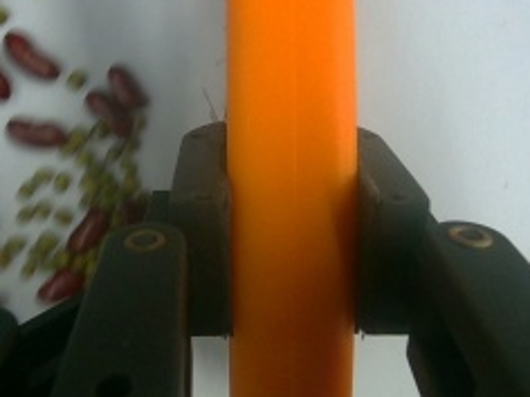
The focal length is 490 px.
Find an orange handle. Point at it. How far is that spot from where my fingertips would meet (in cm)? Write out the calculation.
Where the fingertips would meet: at (280, 198), depth ≈ 11.2 cm
Orange handle: at (290, 119), depth ≈ 6.9 cm
Forward = object depth - fingertip depth = 6.9 - 11.2 = -4.3 cm
Right of the fingertips ≈ -0.2 cm
Down from the fingertips ≈ -1.4 cm
Total distance = sqrt(forward^2 + right^2 + down^2) = sqrt((-4.3)^2 + (-0.2)^2 + (-1.4)^2) = 4.5 cm
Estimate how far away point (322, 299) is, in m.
0.07
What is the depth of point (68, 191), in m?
0.14
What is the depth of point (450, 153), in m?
0.20
